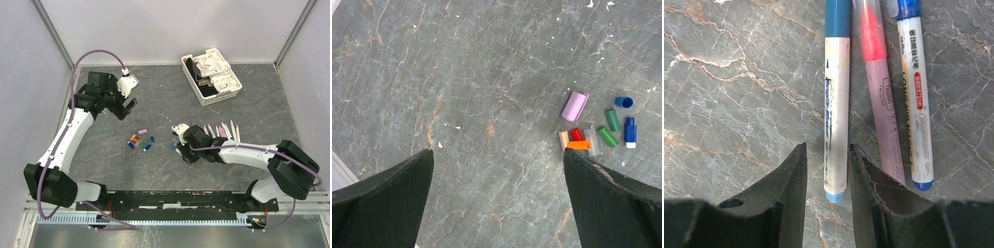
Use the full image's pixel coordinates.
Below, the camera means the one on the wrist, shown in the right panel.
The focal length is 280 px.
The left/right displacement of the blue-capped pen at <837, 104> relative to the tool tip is 5 millimetres right.
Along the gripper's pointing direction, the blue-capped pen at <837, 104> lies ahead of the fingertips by 18 millimetres.
